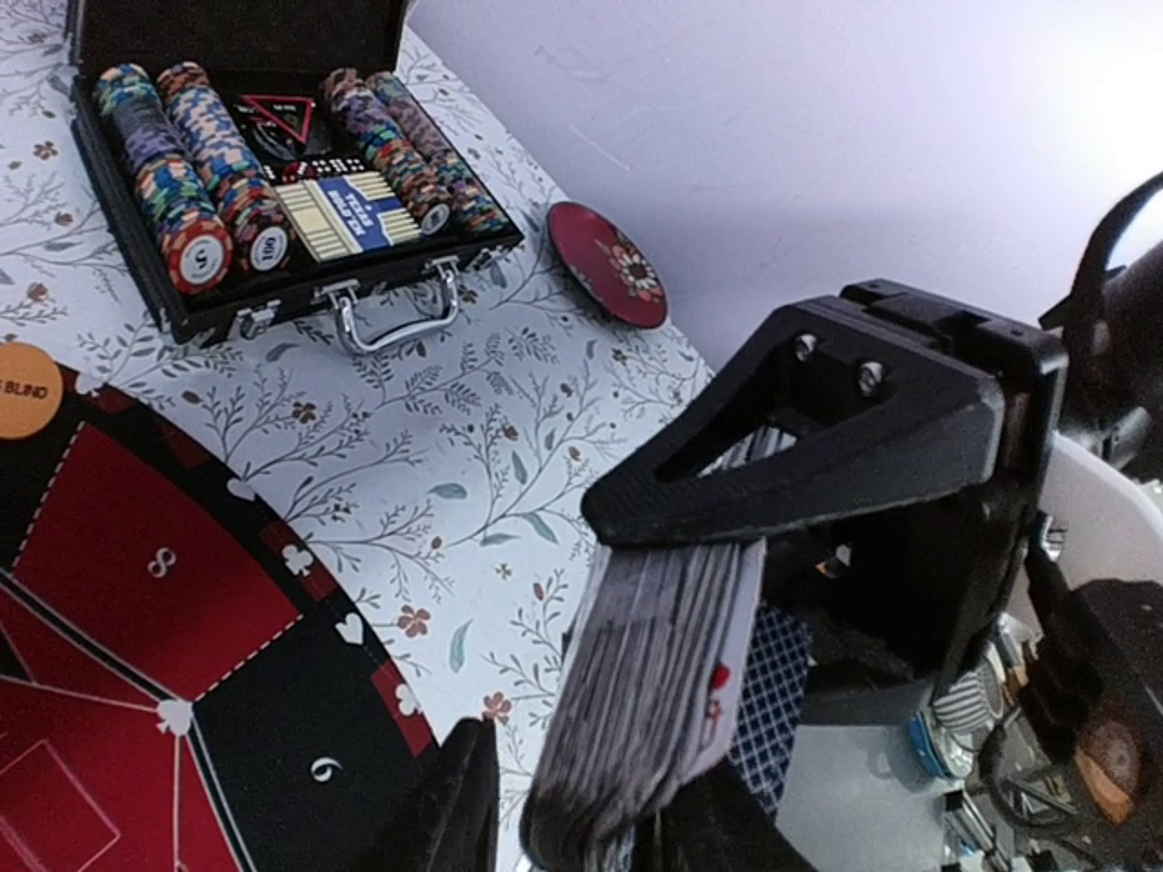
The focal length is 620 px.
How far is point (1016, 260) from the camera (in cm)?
53.0
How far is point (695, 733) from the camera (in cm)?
7.6
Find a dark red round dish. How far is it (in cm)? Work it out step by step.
Location: (607, 264)
Opposite edges: (551, 209), (663, 321)
Apparent size = sqrt((663 - 551)^2 + (321 - 209)^2) = 158 px
Physical size ≈ 15.7 cm
Distance = focal length * physical size / apparent size = 620 * 15.7 / 158 = 61.6 cm
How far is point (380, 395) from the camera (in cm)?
34.6
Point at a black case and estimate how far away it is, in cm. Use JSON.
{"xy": [260, 46], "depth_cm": 35.2}
